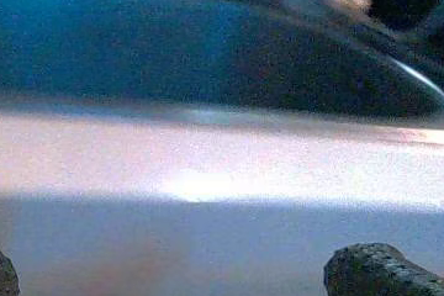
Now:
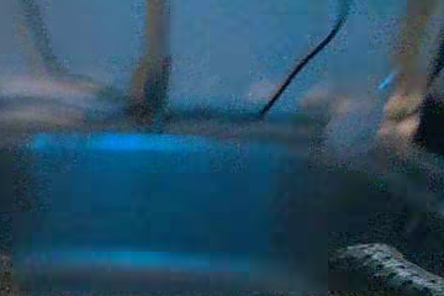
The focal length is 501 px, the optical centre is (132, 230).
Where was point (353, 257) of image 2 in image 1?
on the gripper
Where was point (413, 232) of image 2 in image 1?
[356, 91]
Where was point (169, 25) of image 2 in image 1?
out of view
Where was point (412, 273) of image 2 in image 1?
on the gripper
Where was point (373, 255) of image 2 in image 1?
on the gripper
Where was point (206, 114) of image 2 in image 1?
out of view
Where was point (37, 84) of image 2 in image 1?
out of view
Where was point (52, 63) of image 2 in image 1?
out of view
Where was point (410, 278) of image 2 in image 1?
on the gripper
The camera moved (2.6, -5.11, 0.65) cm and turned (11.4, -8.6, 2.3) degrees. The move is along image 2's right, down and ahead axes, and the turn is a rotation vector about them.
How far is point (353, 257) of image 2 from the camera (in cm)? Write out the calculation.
Match in image 1: it moves with the camera, so can't triangulate
Estimated depth ≈ 9.2 cm
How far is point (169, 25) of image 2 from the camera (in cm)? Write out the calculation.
Match in image 1: out of view, so can't triangulate
Estimated depth ≈ 60.1 cm
